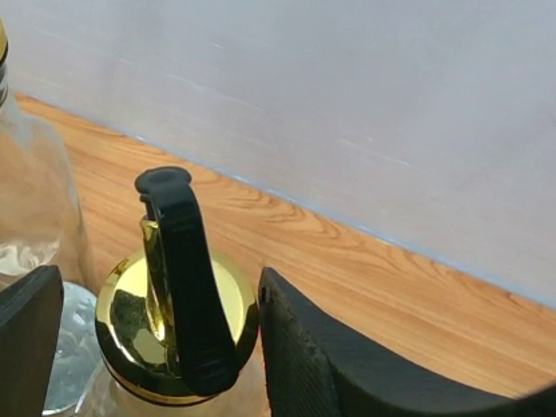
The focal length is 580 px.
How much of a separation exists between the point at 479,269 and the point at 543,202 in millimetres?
87

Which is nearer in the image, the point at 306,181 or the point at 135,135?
the point at 306,181

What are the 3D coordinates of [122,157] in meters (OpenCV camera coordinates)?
(-0.125, -0.041, 0.448)

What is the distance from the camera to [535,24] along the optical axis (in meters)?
0.279

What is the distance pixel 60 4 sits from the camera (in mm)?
365

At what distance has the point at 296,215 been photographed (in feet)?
1.465

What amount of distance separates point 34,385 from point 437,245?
356mm

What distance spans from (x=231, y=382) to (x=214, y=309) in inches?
0.62

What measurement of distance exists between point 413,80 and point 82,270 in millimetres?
200

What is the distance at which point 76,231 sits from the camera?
231mm

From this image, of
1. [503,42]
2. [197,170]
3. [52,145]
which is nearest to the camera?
[52,145]

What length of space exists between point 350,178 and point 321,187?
0.028 metres

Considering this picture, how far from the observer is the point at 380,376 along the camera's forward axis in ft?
0.271

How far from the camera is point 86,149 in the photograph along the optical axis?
44.6cm

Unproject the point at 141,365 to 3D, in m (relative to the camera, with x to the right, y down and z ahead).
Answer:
(-0.027, 0.031, 0.112)

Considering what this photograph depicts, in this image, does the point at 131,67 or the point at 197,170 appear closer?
the point at 131,67

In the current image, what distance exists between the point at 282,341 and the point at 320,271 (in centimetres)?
31.7

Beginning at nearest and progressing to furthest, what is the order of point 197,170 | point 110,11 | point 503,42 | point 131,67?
point 503,42, point 110,11, point 131,67, point 197,170

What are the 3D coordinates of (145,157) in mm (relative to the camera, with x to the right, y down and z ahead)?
(-107, -41, 452)

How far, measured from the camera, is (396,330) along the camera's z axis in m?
0.413

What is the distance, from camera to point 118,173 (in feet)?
1.445

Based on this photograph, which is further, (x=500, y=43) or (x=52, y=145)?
(x=500, y=43)

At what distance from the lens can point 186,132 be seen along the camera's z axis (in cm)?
43.0
